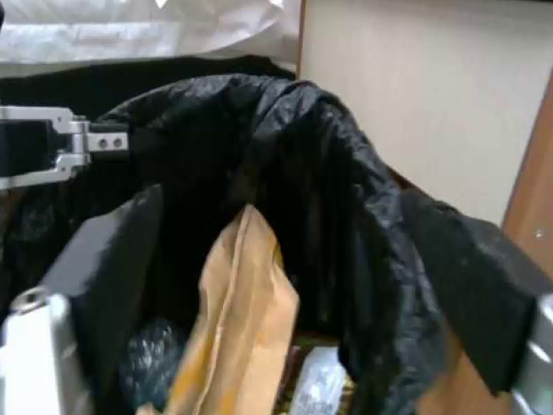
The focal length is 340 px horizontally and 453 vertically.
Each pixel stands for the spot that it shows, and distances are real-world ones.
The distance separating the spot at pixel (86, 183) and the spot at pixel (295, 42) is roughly 43.5 centimeters.
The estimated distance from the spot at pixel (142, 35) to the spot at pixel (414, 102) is 38.3 centimeters.
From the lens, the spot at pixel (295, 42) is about 60.2 centimeters away.
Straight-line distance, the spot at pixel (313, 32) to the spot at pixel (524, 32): 31.1 centimeters.
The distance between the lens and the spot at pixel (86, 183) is 27.1 centimeters.
